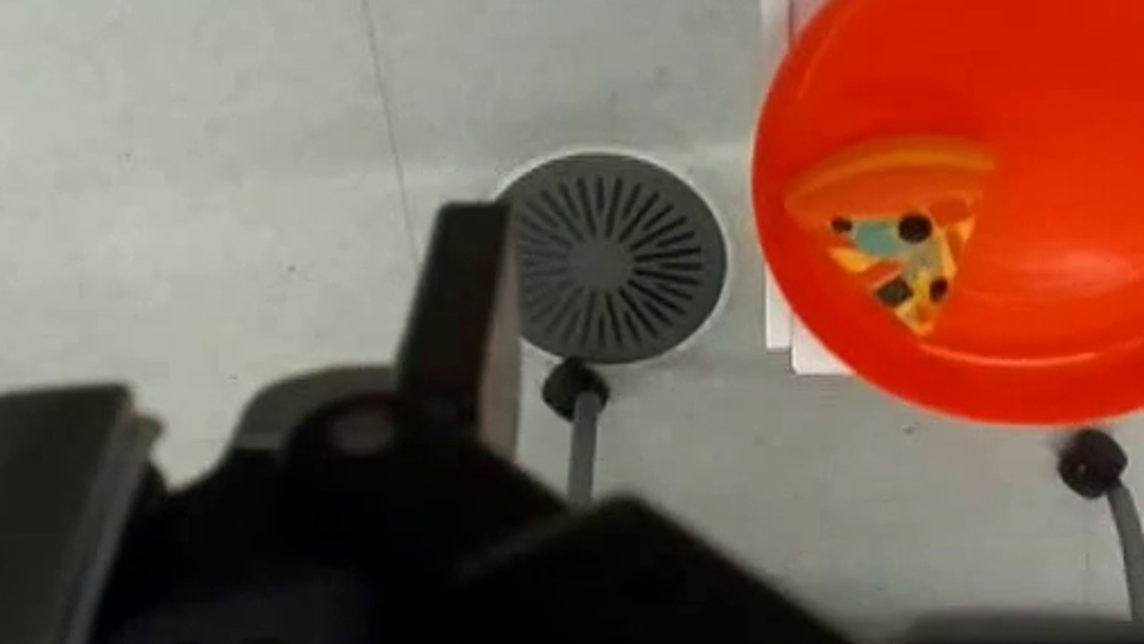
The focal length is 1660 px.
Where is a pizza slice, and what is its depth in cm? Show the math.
Position in the image: (891, 197)
Endpoints: (848, 274), (965, 142)
Apparent size = sqrt((965 - 848)**2 + (274 - 142)**2) = 176 px
True size ~ 5.8 cm
Depth = focal length * true size / apparent size = 1660 * 5.8 / 176 = 54.7 cm
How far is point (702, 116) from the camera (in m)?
1.44
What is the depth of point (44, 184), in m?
1.50
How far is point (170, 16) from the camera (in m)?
1.43
